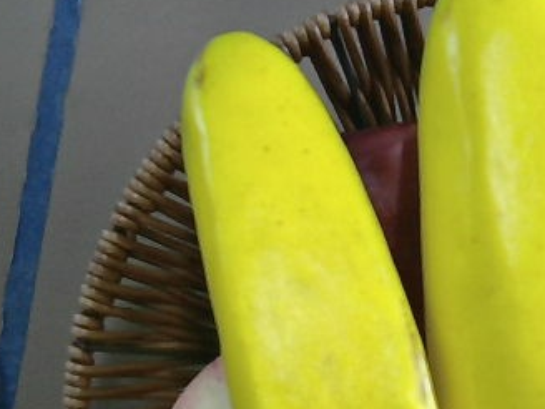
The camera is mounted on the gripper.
Input: From where this photo was taken, how far away is the point at x=313, y=394, in mm? Digits only.
Output: 132
Input: between the point at x=122, y=113 and the point at x=434, y=52 which is further from camera
Output: point at x=122, y=113
Input: Depth of the point at x=258, y=233 from the viewer, in mm? Digits only.
Output: 142
Input: Along the viewing direction, how far away is the point at x=507, y=80, in mm? Digits only.
Output: 149
Input: Tell me how far into the scene the point at x=60, y=270 sits, measured from the camera. Measure in mm. Digits only.
Output: 262
Input: Range to the point at x=387, y=358, in mm? Digits only.
Output: 133
Input: Estimate how far the point at x=434, y=52 lies from the point at x=60, y=270 in the physical scene. Measure in mm. Digits only.
Output: 154
